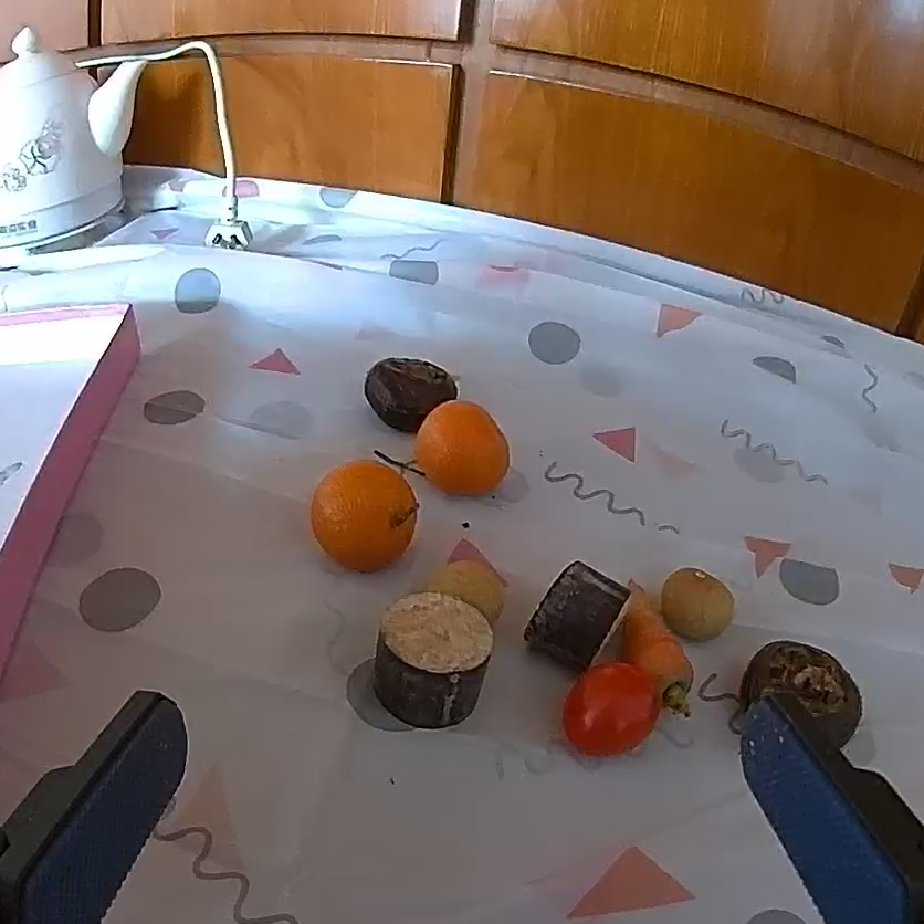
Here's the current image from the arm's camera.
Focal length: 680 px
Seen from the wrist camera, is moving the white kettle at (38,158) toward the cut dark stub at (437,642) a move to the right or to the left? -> right
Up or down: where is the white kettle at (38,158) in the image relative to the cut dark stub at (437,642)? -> up
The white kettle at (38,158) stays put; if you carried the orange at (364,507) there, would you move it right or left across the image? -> left
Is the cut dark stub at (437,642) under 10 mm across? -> no
